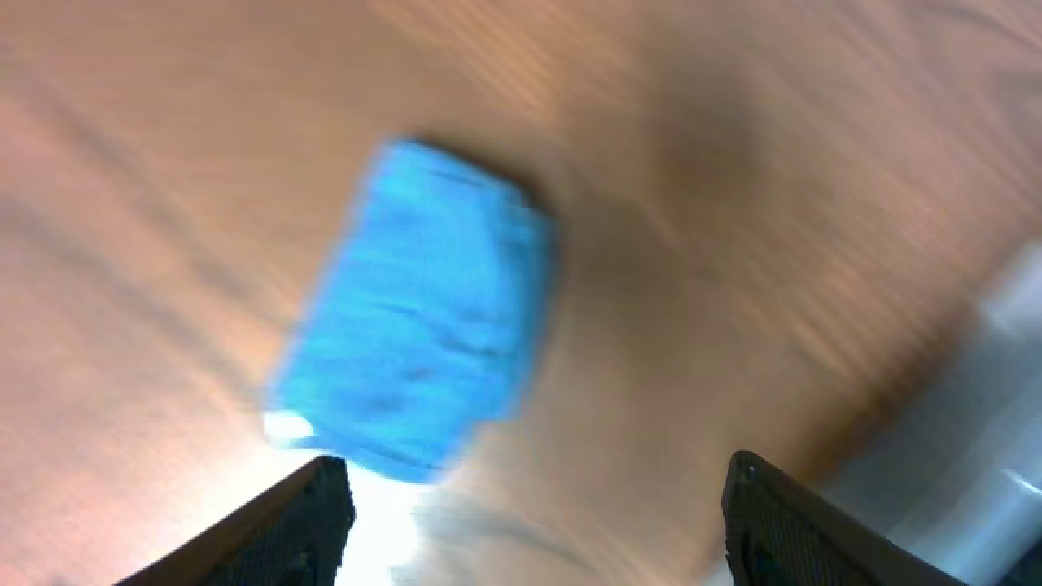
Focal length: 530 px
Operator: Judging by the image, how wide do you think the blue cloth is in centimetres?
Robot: 13.2 centimetres
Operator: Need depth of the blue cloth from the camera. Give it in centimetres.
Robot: 29.0 centimetres
